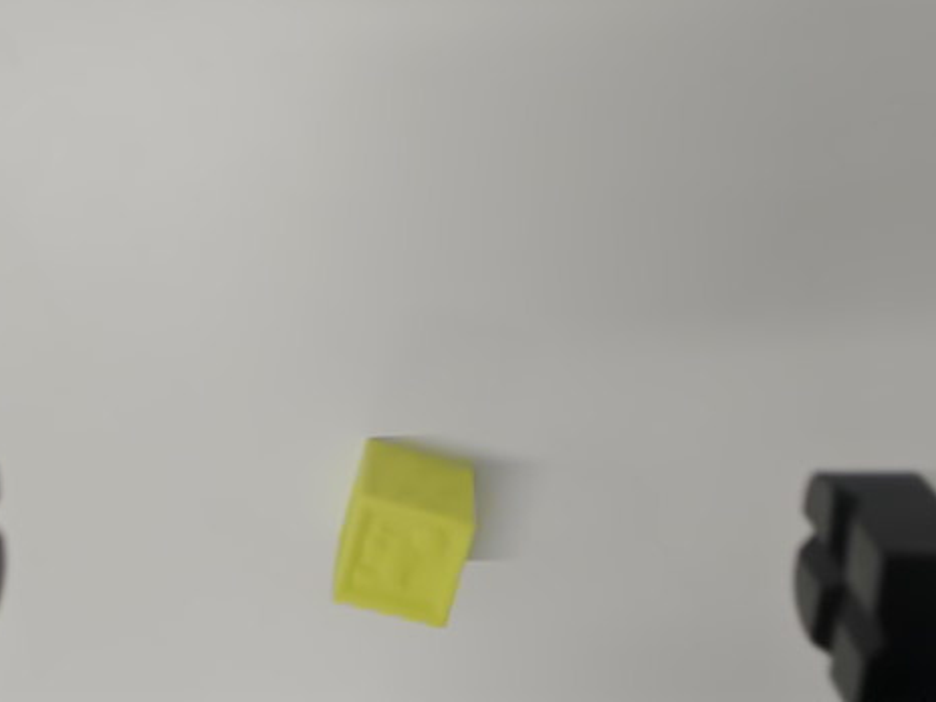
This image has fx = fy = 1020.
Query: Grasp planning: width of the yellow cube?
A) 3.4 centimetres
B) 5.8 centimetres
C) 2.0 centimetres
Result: B
